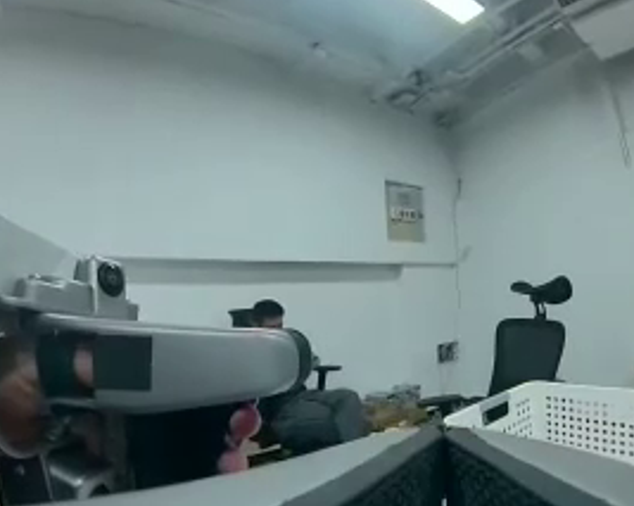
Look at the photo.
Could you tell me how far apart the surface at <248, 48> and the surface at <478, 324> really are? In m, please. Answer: ~3.257 m
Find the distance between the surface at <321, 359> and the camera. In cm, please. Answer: ~284.4 cm
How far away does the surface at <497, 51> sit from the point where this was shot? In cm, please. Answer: ~244.3 cm
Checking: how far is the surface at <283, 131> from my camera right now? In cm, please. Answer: ~290.5 cm
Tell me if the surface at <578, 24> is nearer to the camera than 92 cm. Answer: no
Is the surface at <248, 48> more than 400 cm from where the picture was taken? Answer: no
